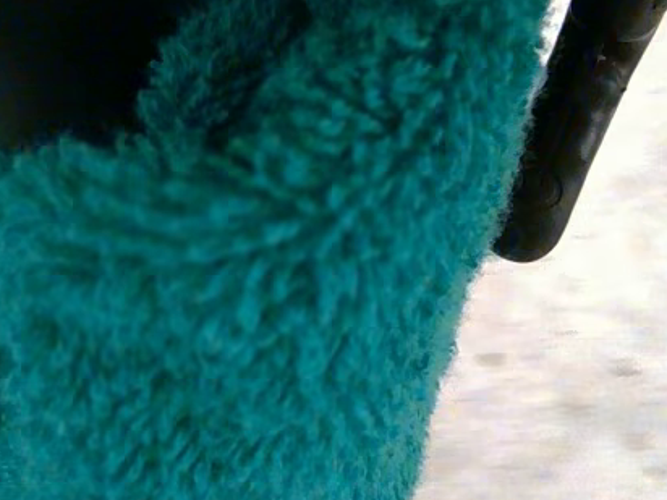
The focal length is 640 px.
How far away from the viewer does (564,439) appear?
0.49m

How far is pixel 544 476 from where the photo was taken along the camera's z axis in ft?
1.56

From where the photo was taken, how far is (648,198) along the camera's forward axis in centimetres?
59.4

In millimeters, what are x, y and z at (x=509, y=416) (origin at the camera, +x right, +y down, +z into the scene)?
(136, 129, 495)

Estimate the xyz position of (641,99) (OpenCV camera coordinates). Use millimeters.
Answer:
(315, -154, 650)

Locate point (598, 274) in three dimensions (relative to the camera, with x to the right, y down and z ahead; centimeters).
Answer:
(22.9, 2.1, 55.5)

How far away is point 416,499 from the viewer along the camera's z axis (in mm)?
465

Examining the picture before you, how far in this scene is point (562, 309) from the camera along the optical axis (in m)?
0.54

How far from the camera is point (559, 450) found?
484mm

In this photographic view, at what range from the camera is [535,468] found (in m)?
0.48

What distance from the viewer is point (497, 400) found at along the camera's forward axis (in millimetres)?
500

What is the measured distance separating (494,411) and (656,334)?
157mm

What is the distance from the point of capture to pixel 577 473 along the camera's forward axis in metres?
0.48

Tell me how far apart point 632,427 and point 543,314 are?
4.28 inches
